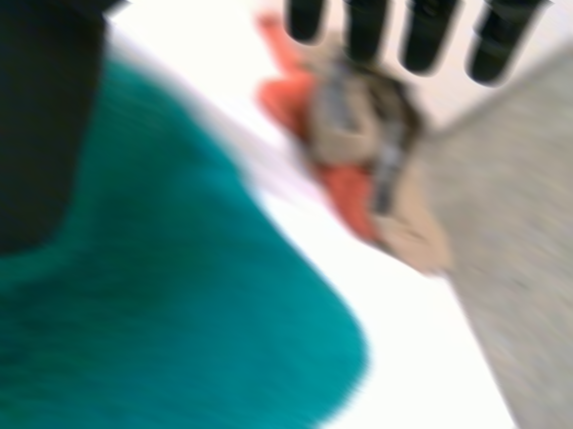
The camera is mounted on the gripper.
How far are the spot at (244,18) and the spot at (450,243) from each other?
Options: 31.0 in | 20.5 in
20.5 in

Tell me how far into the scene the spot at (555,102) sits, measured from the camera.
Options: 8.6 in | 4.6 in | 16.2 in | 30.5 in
30.5 in

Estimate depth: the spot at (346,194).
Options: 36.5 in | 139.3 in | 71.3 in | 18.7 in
18.7 in

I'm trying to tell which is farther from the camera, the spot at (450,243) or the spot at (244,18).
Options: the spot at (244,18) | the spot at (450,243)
the spot at (450,243)

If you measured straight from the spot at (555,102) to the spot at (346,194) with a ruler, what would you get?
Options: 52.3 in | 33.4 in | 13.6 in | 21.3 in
21.3 in

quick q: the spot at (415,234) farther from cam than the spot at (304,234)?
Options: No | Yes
Yes

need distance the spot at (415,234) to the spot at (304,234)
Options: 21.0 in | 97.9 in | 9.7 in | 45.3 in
9.7 in

